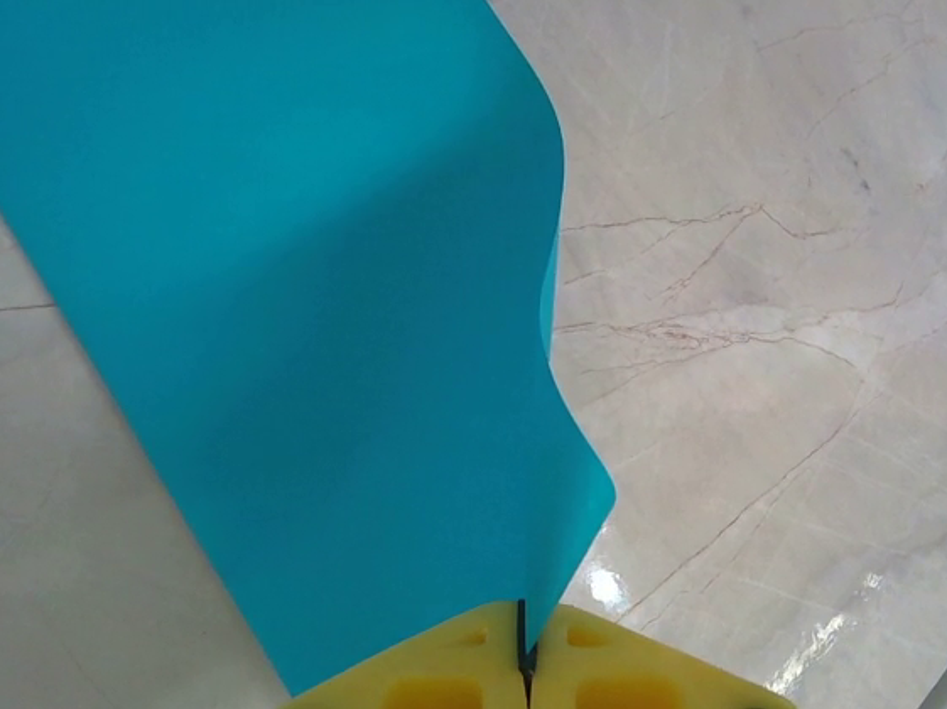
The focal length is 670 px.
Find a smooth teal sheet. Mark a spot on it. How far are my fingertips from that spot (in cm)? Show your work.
Where the fingertips would meet: at (529, 641), depth: about 9.3 cm
Smooth teal sheet: at (275, 193), depth: about 12.0 cm
Forward = object depth - fingertip depth = 12.0 - 9.3 = 2.7 cm
Right of the fingertips: about -4.6 cm
Down from the fingertips: about -7.1 cm
Straight-line distance = sqrt(forward^2 + right^2 + down^2) = sqrt(2.7^2 + (-4.6)^2 + (-7.1)^2) = 8.9 cm
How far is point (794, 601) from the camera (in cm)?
18.4
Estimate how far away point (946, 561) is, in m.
0.218
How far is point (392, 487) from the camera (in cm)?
12.7
